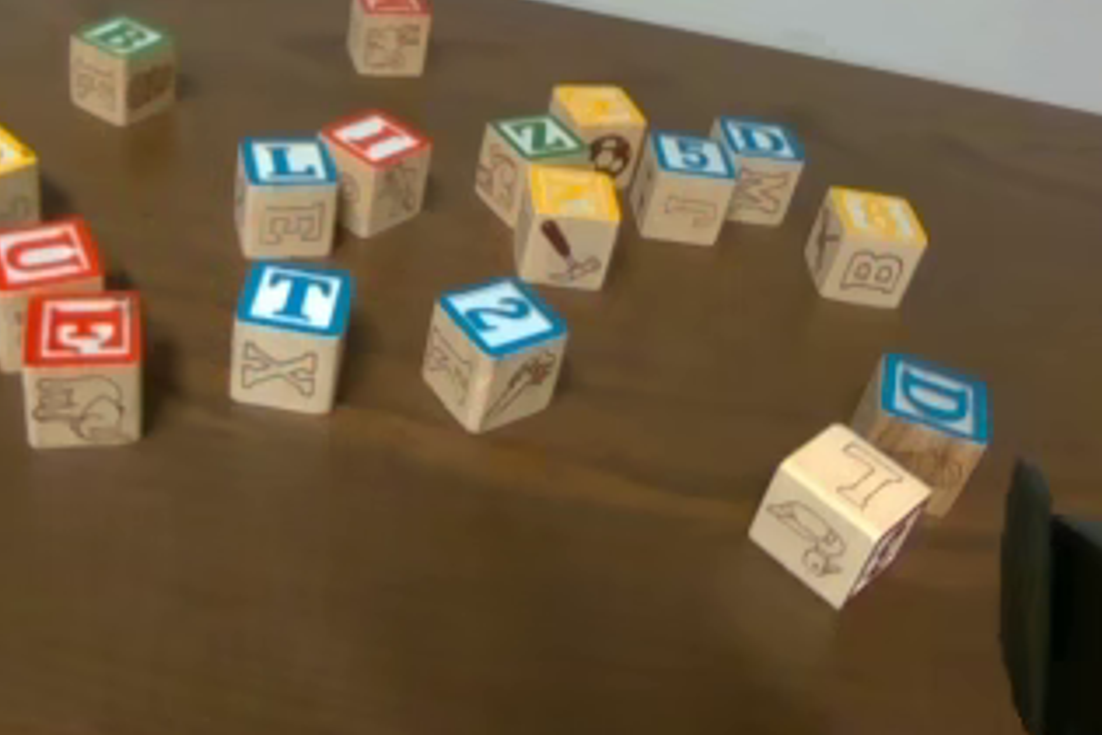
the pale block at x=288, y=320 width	29 mm
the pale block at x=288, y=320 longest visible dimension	41 mm
